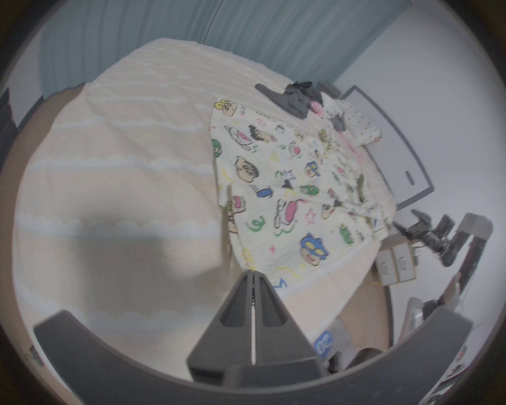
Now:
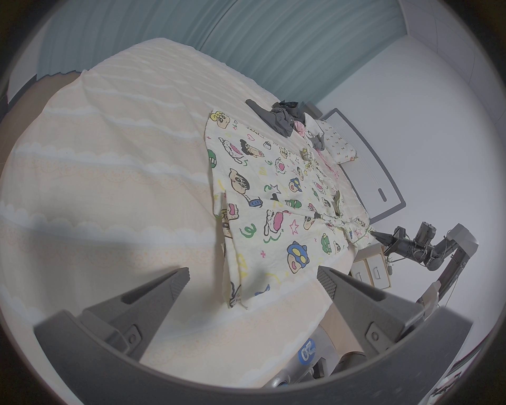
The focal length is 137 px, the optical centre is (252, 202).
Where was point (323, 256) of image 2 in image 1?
[344, 247]
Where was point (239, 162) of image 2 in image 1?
[247, 148]
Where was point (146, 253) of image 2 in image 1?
[149, 247]
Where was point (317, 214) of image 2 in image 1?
[337, 202]
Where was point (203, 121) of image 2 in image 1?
[207, 111]
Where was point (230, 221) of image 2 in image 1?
[235, 214]
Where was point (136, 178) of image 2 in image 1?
[140, 176]
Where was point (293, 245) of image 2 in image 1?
[307, 238]
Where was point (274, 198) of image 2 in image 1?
[287, 185]
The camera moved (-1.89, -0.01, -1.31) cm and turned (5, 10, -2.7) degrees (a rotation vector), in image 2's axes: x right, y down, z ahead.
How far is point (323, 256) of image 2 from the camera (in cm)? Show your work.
In image 1: (344, 247)
Lens distortion: too large to triangulate
Depth by eye ≈ 23.0 cm
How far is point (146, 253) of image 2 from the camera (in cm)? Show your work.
In image 1: (149, 247)
Lens distortion: too large to triangulate
Depth by eye ≈ 9.1 cm
